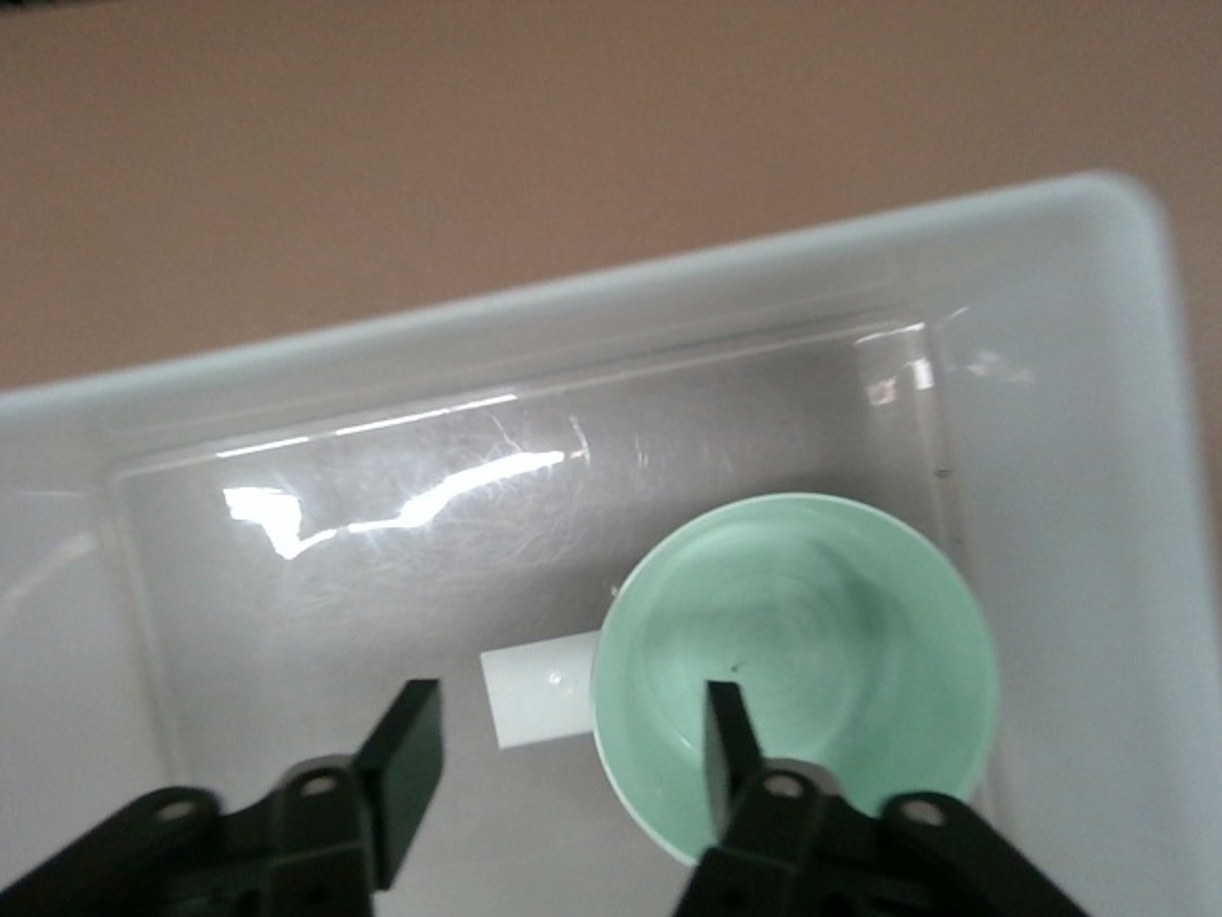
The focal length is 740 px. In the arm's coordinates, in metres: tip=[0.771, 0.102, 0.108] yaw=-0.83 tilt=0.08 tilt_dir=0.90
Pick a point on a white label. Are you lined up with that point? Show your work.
White label: at (541, 690)
Spot straight below the gripper: (587, 666)
Gap right in the image: about -0.019 m
Gap up in the image: about -0.018 m
Image right, in the arm's axes = (cos(yaw), sin(yaw)) = (cos(-0.83), sin(-0.83)) = (0.675, -0.738)
Image up, in the arm's axes = (-sin(yaw), cos(yaw)) = (0.738, 0.675)
Move = gap right * image right + gap up * image up = -0.019 * (0.675, -0.738) + (-0.018) * (0.738, 0.675) = (-0.026, 0.002) m
Goal = tip + move = (0.771, 0.102) + (-0.026, 0.002) = (0.745, 0.104) m
Length of the move = sqrt((-0.026)^2 + 0.002^2) = 0.026 m
Lined up (within 0.02 m)? 0.026 >= 0.02, so no
